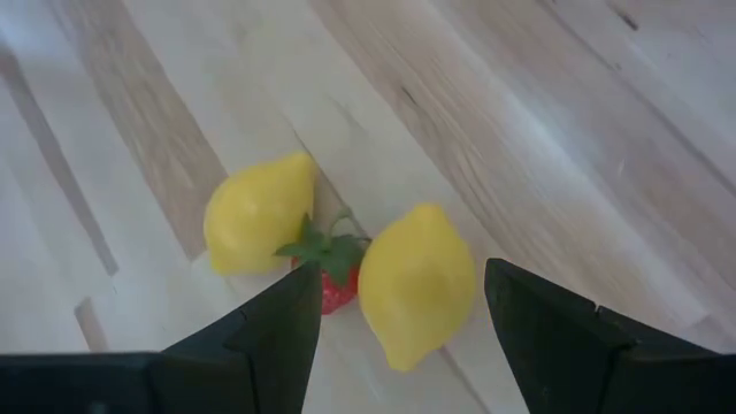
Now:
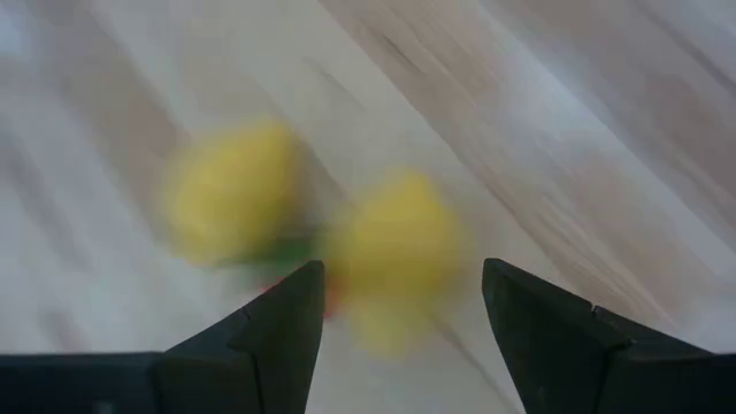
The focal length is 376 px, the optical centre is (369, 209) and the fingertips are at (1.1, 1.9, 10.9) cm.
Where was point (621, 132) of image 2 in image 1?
[600, 183]
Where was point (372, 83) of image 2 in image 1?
[387, 125]
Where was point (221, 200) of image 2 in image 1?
[249, 220]
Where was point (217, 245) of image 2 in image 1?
[245, 259]
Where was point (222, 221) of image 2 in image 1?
[250, 238]
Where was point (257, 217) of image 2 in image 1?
[280, 237]
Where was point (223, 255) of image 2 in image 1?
[250, 268]
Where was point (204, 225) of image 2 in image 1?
[236, 241]
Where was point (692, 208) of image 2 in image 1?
[659, 255]
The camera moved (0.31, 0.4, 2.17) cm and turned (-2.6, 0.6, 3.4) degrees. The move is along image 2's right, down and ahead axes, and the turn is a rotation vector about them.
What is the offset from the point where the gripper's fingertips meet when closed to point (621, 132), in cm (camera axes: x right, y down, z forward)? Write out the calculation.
In image 1: (600, 183)
Lens distortion: small
With the camera's turn undone = (600, 183) rotated by (2.6, -0.6, -3.4) degrees = (593, 152)
Parallax in x = 593 − 621 = -28 px
Pixels from centre = 593 − 369 = 224 px
Depth = (focal length × move right − pixels from centre × move ahead) / parallax = (376 × 0.31 − 224 × 2.17) / (-28) = (116.56 − 486.08) / (-28) = -369.52 / (-28) = 13.2 cm
Right of the camera ≈ 9.0 cm
Down from the camera ≈ -2.7 cm
Offset = (right, down, depth) − fingertips = (9.0, -2.7, 13.2) − (1.1, 1.9, 10.9) = (7.9, -4.6, 2.3) cm
Would the fingertips close on that exact spot? no
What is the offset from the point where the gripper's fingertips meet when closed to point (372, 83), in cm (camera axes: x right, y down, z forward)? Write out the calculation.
In image 1: (387, 125)
Lens distortion: small
With the camera's turn undone = (387, 125) rotated by (2.6, -0.6, -3.4) degrees = (378, 106)
Parallax in y = 106 − 83 = 23 px
Pixels from centre = 106 − 209 = -103 px
Depth = (focal length × move down − pixels from centre × move ahead) / parallax = (376 × 0.4 − (-103) × 2.17) / 23 = (150.4 − (-223.51)) / 23 = 373.91 / 23 = 16.3 cm
Right of the camera = (x − centre x) × depth / focal length = (372 − 369) × 16.3 / 376 = 0.1 cm
Down from the camera = (y − centre y) × depth / focal length = (83 − 209) × 16.3 / 376 = -5.5 cm
Offset = (right, down, depth) − fingertips = (0.1, -5.5, 16.3) − (1.1, 1.9, 10.9) = (-1.0, -7.4, 5.4) cm
Would the fingertips close on that exact spot? no
